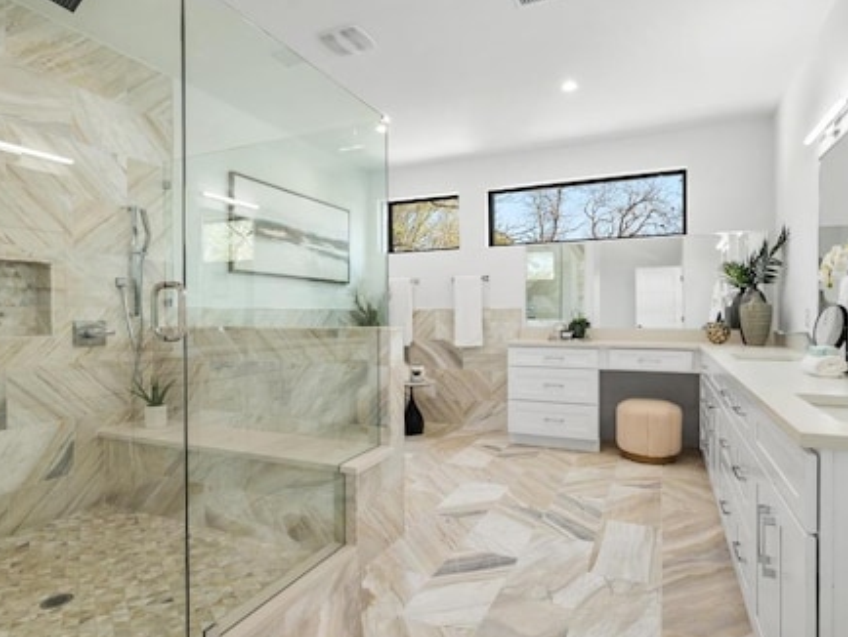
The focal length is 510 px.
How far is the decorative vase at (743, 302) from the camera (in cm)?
381.2
